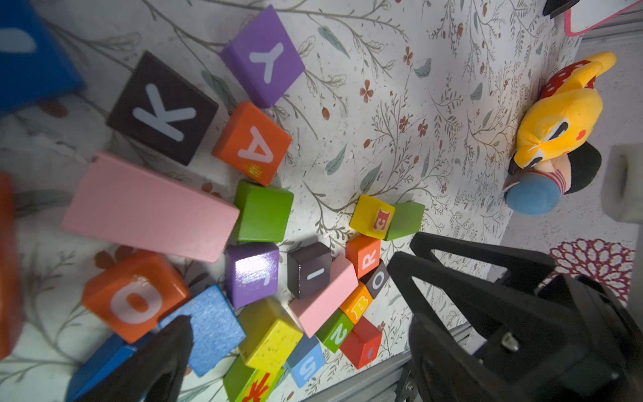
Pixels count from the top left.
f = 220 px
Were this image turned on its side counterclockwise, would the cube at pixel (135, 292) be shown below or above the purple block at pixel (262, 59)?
below
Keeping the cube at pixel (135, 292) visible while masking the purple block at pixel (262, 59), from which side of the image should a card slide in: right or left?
right
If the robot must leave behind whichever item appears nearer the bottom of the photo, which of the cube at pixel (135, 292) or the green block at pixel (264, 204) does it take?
the green block
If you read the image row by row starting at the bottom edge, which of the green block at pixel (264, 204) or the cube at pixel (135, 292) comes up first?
the cube
